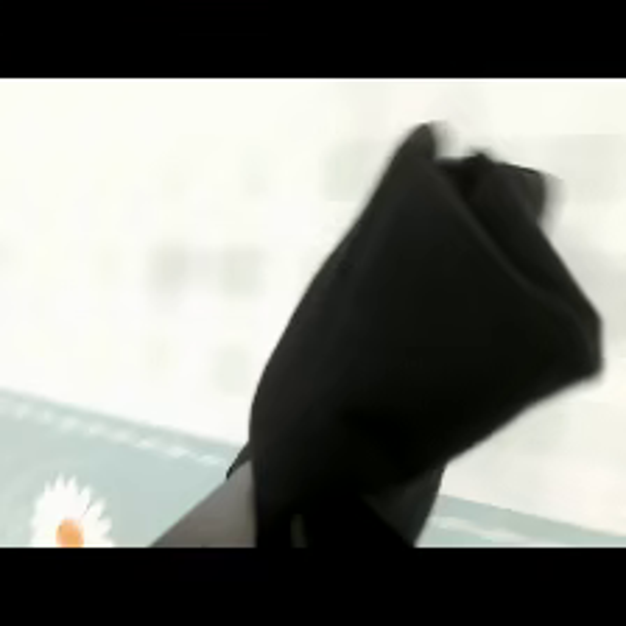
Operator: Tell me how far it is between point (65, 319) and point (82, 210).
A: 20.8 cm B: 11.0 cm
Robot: B
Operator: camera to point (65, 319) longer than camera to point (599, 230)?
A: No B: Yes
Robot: B
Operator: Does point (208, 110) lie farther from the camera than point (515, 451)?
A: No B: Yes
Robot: B
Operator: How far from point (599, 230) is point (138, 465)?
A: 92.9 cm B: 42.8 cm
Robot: B
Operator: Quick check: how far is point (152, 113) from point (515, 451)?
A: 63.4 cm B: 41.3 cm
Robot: B
